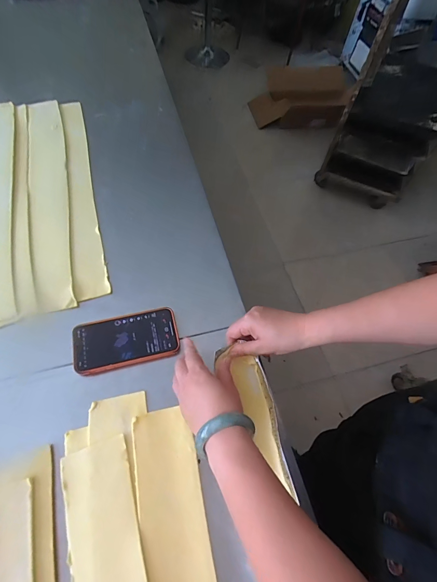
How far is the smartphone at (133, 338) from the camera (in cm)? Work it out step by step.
Opposite edges: (73, 353), (177, 331)
True size across the line of sight ≈ 17.1 cm
Size in the image = √((177 - 73)² + (353 - 331)²) = 106 px
Focal length ≈ 310 px
Distance from the camera = focal length · true size / size in the image = 310 · 17.1 / 106 = 50.0 cm
